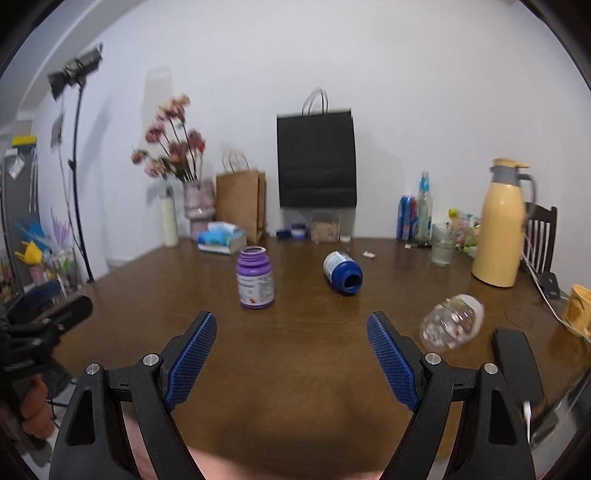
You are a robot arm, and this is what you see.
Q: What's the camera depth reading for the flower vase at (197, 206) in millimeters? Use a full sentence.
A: In this image, the depth of the flower vase at (197, 206) is roughly 805 mm.
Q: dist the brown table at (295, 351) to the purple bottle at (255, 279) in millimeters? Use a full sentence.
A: In the real scene, the brown table at (295, 351) and the purple bottle at (255, 279) are separated by 137 mm, point to point.
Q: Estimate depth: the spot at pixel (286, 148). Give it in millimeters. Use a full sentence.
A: The camera sees the spot at pixel (286, 148) at a depth of 692 mm.
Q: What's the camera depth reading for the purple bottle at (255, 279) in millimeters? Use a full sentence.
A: Along the camera's viewing axis, the purple bottle at (255, 279) is 366 mm out.
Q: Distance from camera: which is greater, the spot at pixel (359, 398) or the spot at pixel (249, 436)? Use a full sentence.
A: Depth comparison of the spot at pixel (359, 398) and the spot at pixel (249, 436): the farther is the spot at pixel (359, 398).
